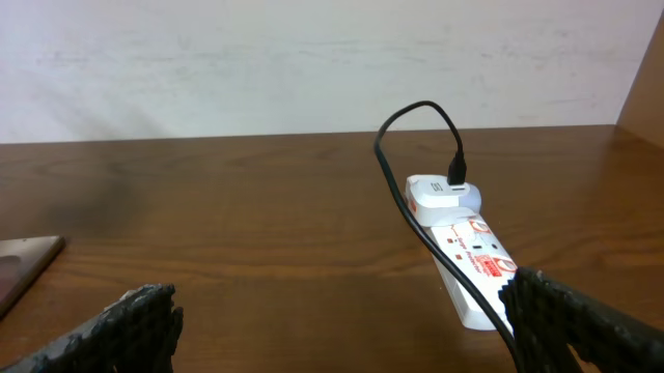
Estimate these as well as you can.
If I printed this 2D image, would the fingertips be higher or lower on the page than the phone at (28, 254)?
lower

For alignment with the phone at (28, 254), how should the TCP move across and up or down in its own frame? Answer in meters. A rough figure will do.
0.31 left, 0.14 down

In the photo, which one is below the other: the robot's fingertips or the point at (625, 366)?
the point at (625, 366)

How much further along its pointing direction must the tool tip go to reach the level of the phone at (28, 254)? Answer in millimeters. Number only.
209

